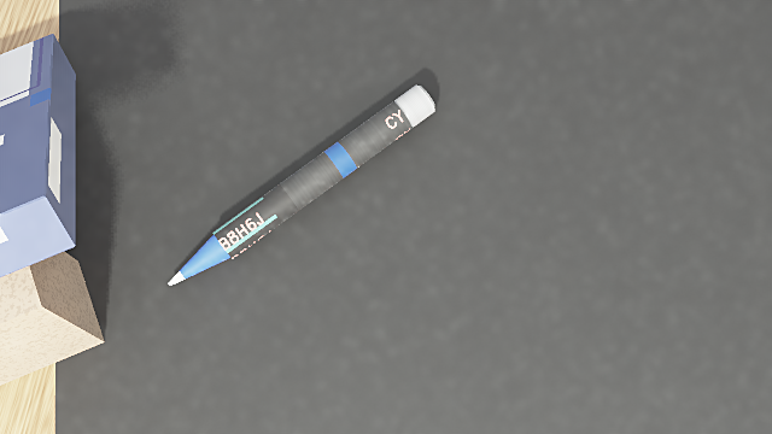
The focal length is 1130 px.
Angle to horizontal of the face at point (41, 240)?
approx. 51°
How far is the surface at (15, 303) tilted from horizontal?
approx. 0°
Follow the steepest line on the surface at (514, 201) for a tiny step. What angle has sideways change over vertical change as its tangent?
approx. 90°
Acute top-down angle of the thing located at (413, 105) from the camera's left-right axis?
approx. 36°
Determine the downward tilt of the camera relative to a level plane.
approx. 72°
